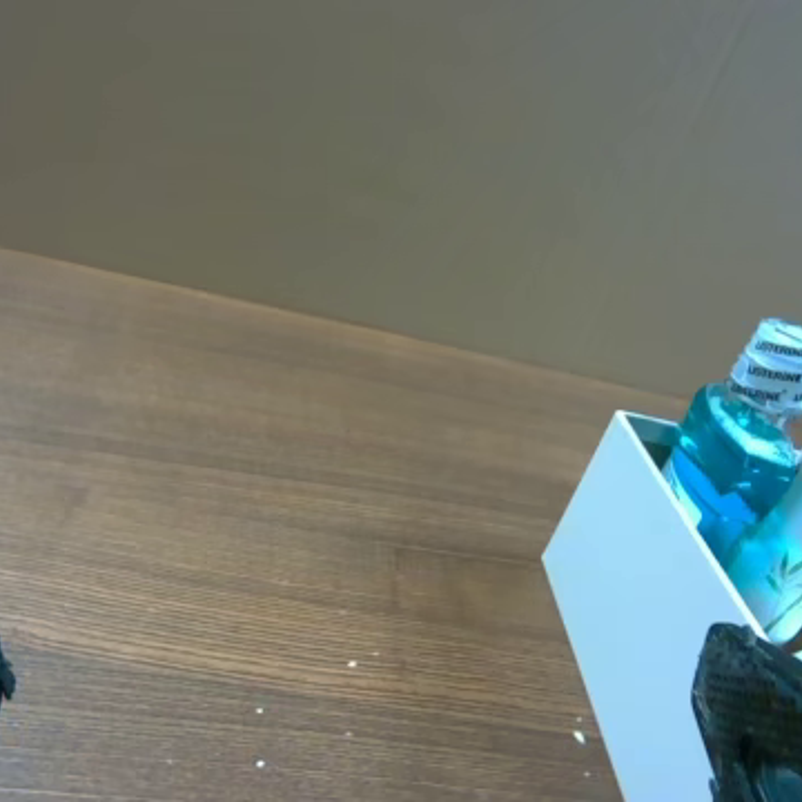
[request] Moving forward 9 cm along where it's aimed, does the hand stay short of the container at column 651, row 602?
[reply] yes
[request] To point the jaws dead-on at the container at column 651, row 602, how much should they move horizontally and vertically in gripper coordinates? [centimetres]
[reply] right 12.7, down 13.7
